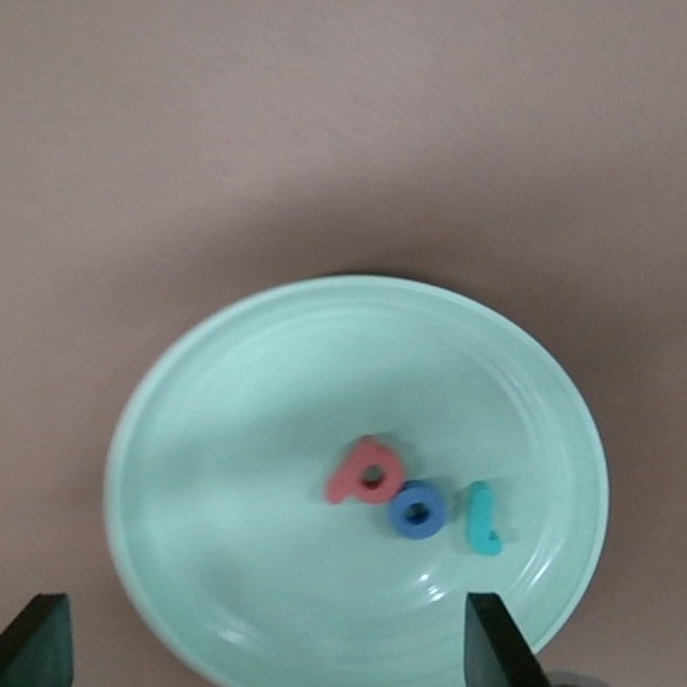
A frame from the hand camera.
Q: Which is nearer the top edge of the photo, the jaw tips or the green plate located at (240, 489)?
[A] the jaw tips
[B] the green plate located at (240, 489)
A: B
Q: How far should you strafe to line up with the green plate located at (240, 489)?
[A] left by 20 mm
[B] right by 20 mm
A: A
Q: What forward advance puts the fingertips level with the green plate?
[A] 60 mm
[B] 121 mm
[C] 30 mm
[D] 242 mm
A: B
